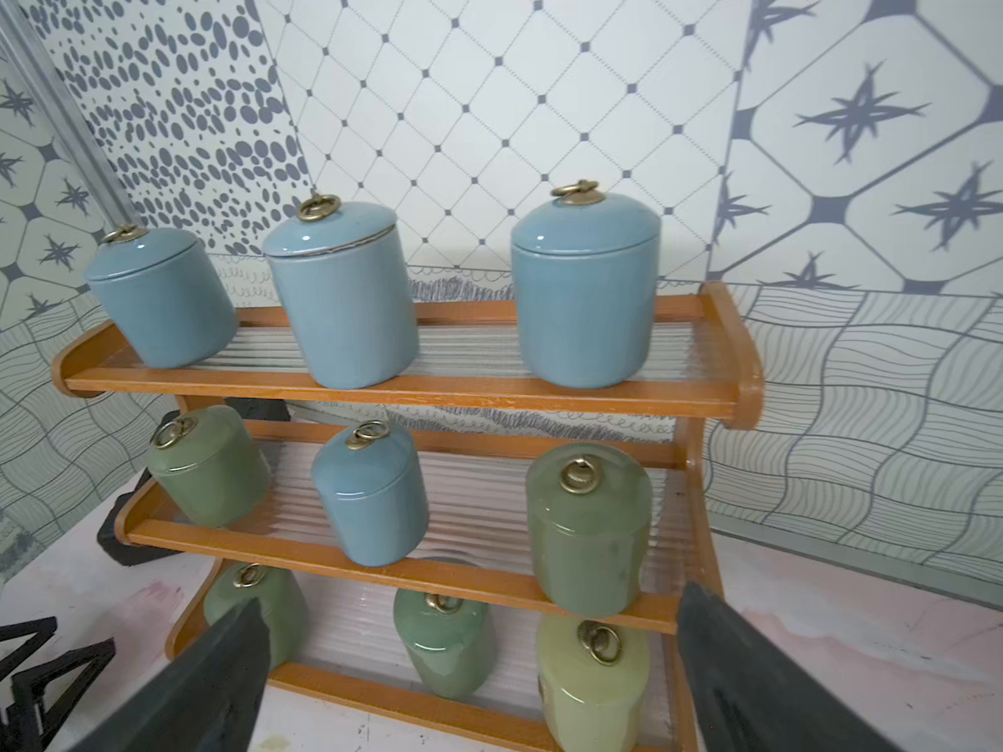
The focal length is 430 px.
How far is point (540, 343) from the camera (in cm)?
22.9
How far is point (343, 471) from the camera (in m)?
0.290
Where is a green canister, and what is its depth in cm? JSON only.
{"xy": [588, 528], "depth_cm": 23.2}
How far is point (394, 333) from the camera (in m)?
0.261
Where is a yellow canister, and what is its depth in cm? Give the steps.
Position in the image: (593, 686)
Edges: (539, 684), (642, 701)
Span in the image = √((642 - 539)² + (701 - 684)²) = 104 px
True span ≈ 6.8 cm
Distance = focal length · true span / span in the image = 430 · 6.8 / 104 = 28.1 cm
